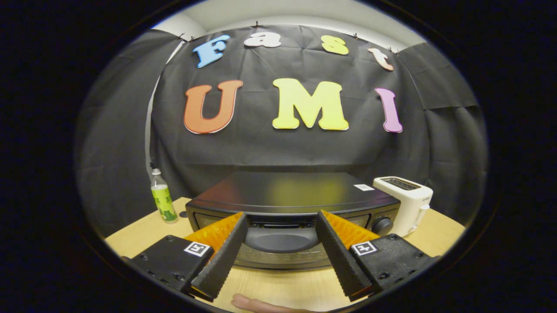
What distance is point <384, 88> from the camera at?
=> 57.4 cm
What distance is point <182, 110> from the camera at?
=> 55.0 cm
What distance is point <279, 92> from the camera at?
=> 58.8 cm
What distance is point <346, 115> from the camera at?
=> 58.7 cm
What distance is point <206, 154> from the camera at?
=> 55.5 cm
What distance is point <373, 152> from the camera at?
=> 58.0 cm
